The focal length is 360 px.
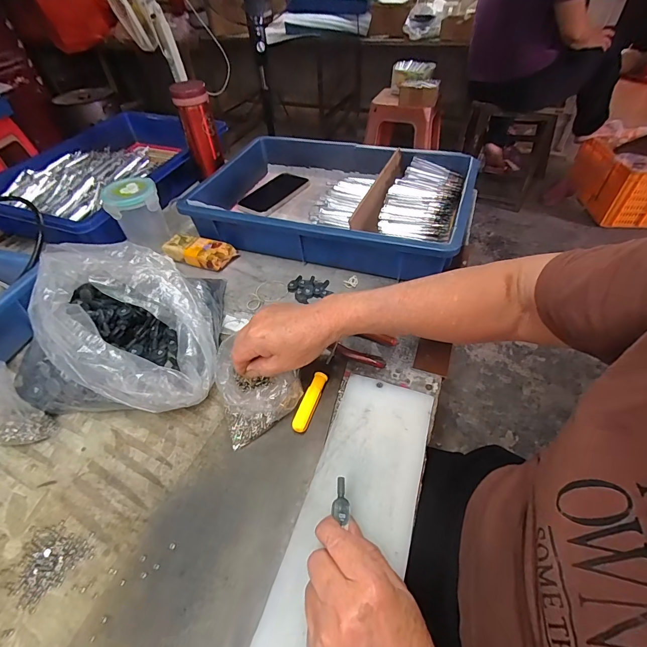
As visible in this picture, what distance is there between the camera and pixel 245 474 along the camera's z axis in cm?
34.4

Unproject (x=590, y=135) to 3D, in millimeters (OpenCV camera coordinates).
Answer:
(1127, -790, 1500)

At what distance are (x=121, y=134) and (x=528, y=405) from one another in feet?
4.184

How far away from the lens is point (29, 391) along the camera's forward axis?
1.222ft

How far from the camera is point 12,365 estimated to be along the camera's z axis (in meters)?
0.446

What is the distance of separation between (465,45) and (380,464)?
174.3 centimetres

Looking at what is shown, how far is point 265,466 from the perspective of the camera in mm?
348

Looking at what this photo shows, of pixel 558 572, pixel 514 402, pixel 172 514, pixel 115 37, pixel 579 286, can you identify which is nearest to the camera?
pixel 558 572

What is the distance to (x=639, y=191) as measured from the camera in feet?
4.354

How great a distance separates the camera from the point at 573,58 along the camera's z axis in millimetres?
1176

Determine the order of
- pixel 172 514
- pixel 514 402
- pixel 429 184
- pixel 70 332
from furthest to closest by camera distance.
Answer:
pixel 514 402 → pixel 429 184 → pixel 70 332 → pixel 172 514

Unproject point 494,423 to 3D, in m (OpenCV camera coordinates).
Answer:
(0.480, 0.282, 1.003)

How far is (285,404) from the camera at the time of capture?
1.184ft

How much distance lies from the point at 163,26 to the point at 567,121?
1.919 m

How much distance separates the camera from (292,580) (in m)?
0.274

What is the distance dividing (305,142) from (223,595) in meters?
0.695

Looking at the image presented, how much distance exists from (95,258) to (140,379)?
15.3 centimetres

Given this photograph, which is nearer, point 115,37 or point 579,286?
point 579,286

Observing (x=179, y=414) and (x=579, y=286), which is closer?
(x=579, y=286)

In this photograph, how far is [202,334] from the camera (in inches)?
15.43

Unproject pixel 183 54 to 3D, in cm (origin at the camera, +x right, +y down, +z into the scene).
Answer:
(-66.5, -127.6, 168.7)

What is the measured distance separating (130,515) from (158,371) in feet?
0.428

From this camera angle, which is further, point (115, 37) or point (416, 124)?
point (115, 37)
